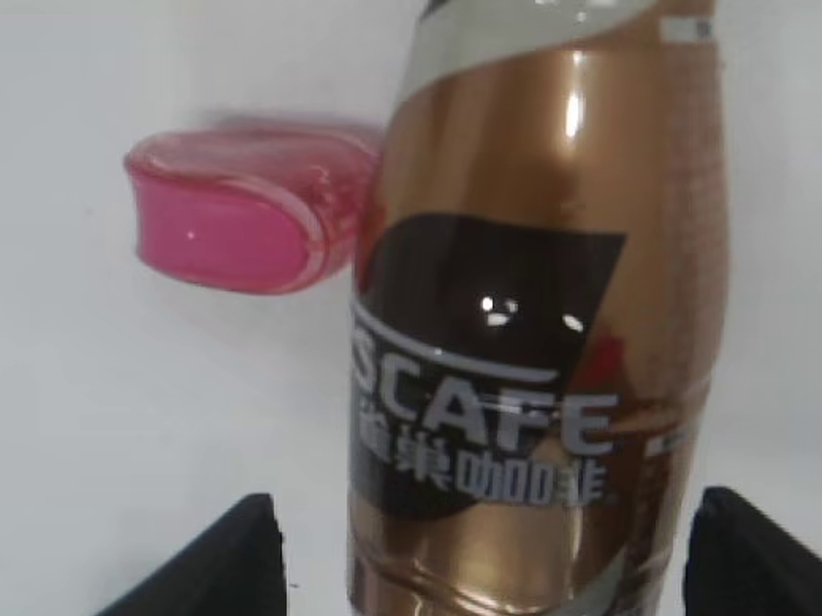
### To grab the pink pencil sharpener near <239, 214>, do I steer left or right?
Left.

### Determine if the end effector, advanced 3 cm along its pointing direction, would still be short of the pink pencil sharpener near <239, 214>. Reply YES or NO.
NO.

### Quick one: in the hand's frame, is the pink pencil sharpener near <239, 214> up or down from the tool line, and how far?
4.4 cm up.

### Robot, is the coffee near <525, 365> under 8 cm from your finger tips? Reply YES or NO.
YES.

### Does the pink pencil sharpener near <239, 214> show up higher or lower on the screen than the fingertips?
Higher.

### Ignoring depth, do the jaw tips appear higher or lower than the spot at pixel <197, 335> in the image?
Lower.

